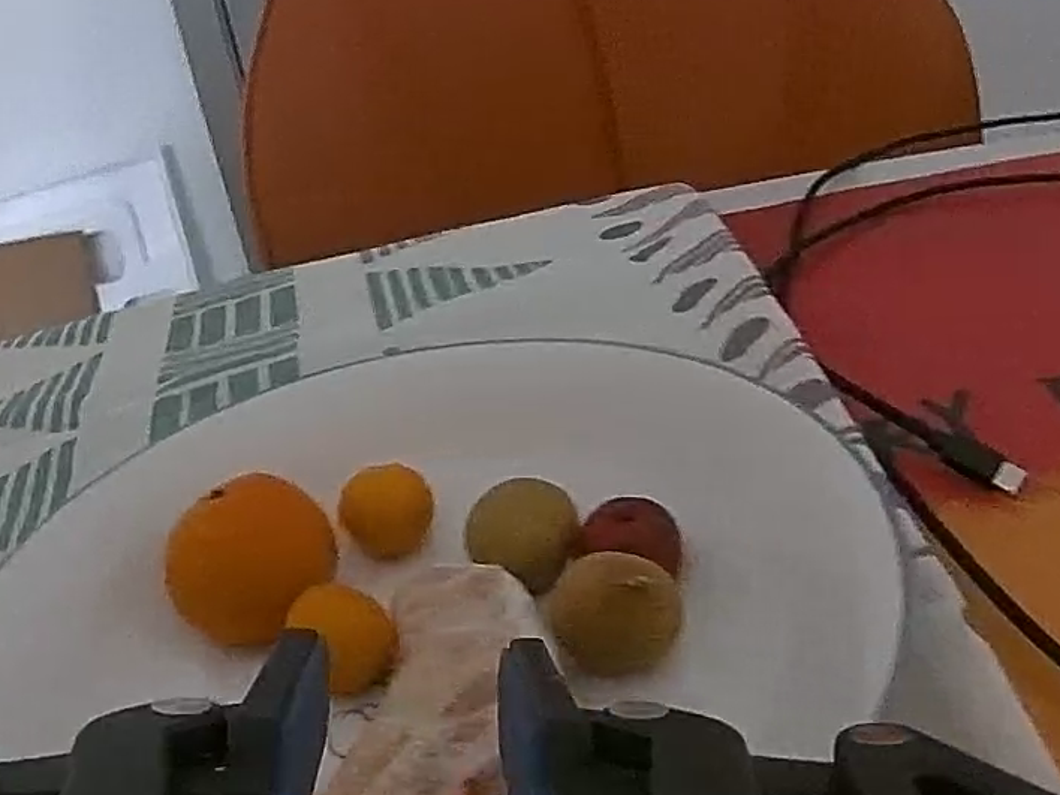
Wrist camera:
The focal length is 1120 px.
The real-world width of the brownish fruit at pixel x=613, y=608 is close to 28 mm.
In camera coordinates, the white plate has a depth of 210 mm.
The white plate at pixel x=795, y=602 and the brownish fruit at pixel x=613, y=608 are 37 mm apart.
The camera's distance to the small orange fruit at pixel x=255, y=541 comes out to 258 mm.
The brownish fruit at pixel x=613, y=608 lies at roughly 222 mm from the camera.
